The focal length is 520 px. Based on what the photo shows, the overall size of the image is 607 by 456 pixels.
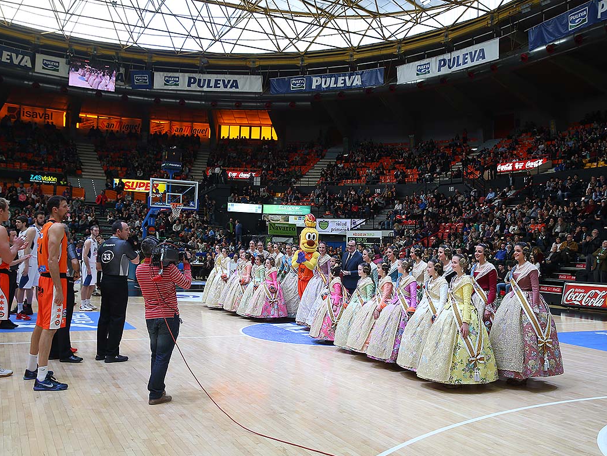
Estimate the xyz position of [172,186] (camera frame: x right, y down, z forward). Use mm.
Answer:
(-6295, -1999, 25249)

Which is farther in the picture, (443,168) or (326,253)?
(443,168)

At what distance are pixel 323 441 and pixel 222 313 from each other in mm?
9095

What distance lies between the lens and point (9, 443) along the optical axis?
403 cm

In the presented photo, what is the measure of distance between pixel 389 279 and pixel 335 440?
3.40 m

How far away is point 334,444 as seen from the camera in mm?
4174

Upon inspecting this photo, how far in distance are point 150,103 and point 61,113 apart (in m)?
7.22

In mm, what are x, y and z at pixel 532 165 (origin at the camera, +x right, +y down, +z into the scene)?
(9843, -2668, 21800)

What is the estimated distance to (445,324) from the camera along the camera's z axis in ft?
19.5

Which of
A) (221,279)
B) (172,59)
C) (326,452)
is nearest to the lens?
(326,452)

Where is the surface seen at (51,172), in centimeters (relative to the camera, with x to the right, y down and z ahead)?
(-1425, -317, 2984)

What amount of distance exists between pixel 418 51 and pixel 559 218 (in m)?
14.3

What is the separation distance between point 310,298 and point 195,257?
1167 cm

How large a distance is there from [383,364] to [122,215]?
69.2 feet

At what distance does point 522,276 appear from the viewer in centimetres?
622

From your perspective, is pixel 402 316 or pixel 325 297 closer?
pixel 402 316

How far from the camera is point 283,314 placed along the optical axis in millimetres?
11400

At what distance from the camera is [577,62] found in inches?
868

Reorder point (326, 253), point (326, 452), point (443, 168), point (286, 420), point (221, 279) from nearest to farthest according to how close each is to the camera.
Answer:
1. point (326, 452)
2. point (286, 420)
3. point (326, 253)
4. point (221, 279)
5. point (443, 168)

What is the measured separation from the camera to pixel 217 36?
2870 centimetres

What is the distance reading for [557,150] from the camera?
72.3 ft

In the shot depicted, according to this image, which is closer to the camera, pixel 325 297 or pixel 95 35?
pixel 325 297

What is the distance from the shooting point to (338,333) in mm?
8184
